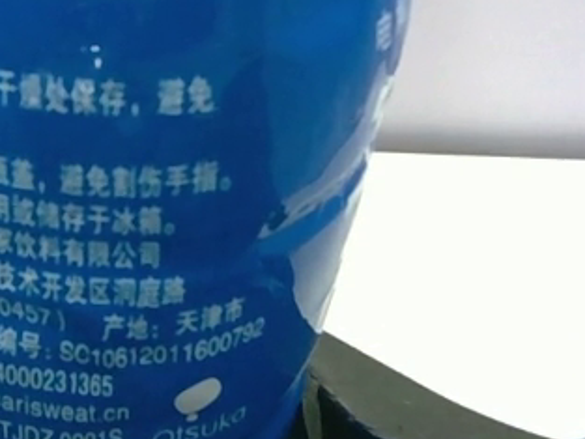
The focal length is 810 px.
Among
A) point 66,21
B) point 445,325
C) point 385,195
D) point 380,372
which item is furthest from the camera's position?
point 385,195

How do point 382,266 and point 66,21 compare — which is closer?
point 66,21

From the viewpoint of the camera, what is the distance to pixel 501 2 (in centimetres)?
68.1

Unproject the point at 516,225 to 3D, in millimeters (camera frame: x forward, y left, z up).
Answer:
(768, -187, -3)

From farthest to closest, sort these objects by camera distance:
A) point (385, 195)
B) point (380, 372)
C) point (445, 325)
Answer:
1. point (385, 195)
2. point (445, 325)
3. point (380, 372)

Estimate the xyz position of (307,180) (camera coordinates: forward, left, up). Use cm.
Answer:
(6.3, -0.1, 0.3)

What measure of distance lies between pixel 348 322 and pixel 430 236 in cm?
11.6

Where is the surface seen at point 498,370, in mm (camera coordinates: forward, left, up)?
(683, -151, -115)

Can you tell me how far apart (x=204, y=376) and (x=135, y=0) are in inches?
1.25

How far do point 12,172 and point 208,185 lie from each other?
0.54 inches

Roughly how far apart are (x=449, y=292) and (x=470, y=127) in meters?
0.166

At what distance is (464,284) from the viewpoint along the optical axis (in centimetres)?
72.6

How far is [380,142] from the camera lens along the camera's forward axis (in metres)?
0.810

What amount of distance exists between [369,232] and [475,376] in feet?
0.489

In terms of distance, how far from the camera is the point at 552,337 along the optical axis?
2.316ft

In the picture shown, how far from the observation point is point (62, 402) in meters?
0.062

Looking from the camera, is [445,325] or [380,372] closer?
[380,372]

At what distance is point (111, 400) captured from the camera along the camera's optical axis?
0.209ft

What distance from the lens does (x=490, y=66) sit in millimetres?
734

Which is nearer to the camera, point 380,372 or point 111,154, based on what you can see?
point 111,154

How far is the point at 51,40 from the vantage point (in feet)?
0.159

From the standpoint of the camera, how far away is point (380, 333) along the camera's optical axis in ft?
2.268
